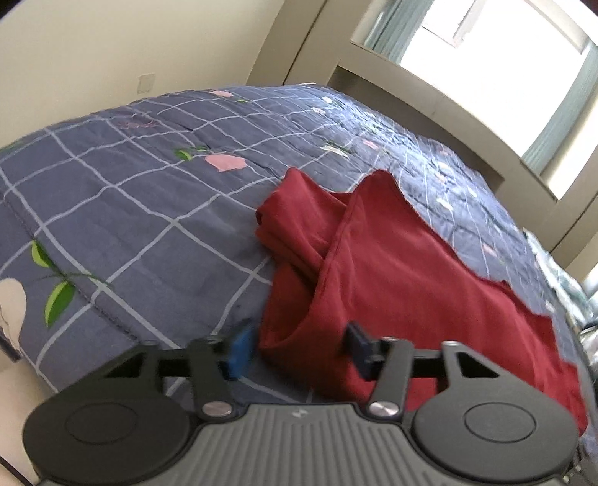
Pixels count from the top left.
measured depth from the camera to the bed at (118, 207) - 0.175 meters.
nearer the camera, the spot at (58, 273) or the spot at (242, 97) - The spot at (58, 273).
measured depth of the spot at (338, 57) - 1.530 meters.
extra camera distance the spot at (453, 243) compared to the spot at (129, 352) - 0.340 meters.
